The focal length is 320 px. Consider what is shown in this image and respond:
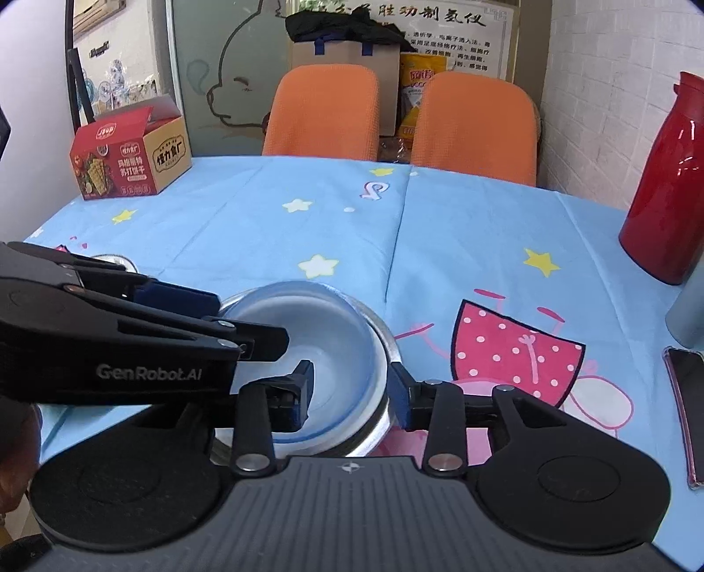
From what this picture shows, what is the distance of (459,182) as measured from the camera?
19.05 inches

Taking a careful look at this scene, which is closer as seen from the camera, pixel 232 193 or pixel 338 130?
pixel 232 193

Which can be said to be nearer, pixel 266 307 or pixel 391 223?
pixel 266 307

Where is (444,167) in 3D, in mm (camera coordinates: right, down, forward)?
(270, -347, 891)

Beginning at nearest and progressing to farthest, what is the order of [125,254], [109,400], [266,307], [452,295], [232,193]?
[109,400], [266,307], [452,295], [125,254], [232,193]

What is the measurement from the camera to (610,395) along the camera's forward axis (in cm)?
20.2

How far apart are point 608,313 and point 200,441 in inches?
14.64

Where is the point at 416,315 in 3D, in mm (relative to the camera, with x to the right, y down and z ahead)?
(54, 25, 277)

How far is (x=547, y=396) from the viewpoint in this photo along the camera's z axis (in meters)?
0.211

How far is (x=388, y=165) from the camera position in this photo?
526 millimetres

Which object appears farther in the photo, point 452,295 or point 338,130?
point 338,130

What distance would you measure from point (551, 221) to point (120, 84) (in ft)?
7.836

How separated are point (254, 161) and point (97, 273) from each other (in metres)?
0.493

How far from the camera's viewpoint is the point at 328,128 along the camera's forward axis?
2.962 feet

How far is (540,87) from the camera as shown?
3.330 feet

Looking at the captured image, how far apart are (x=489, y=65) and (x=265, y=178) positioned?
1151 mm

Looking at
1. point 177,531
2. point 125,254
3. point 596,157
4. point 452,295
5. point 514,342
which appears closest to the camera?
point 177,531

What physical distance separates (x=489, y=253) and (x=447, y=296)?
97 mm

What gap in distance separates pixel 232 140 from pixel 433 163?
3.954 ft

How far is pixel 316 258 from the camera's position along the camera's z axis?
0.339 m

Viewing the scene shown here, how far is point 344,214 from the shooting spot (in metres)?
0.403

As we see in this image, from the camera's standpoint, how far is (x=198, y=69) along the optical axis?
4.344ft

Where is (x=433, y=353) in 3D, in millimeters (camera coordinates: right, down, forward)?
(63, 52, 247)
